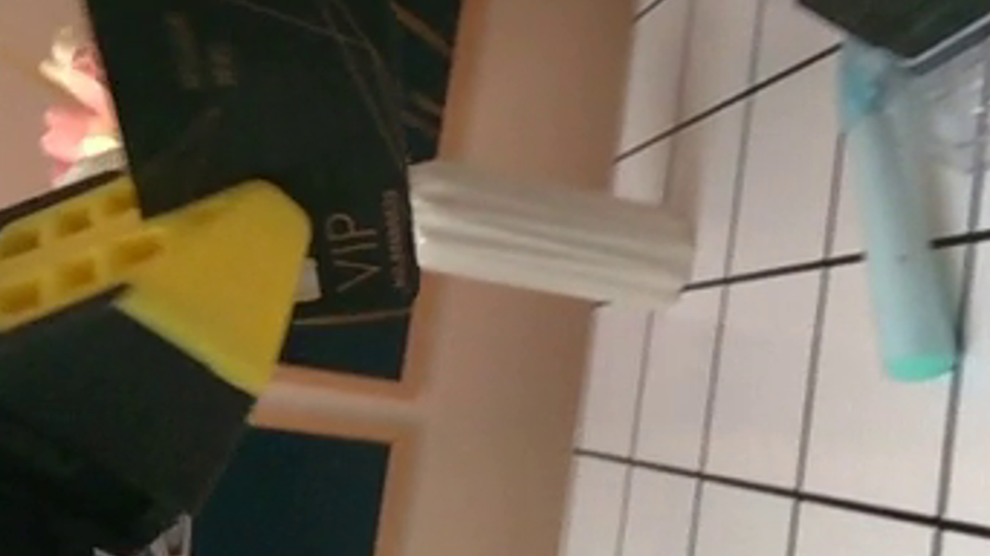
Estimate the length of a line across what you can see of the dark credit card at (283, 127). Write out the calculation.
Real span ≈ 5.1 cm
Endpoints: (125, 145), (398, 115)
Span in pixels = √((398 - 125)² + (145 - 115)²) = 275 px
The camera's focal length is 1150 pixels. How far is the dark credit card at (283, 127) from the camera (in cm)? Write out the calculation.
Depth = focal length · real span / span in pixels = 1150 · 5.1 / 275 = 21.3 cm
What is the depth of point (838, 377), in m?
0.472
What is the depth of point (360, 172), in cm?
23.3
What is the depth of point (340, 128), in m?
0.226
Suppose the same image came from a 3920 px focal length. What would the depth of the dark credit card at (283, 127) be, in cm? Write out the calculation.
Depth = focal length · real span / span in pixels = 3920 · 5.1 / 275 = 72.7 cm
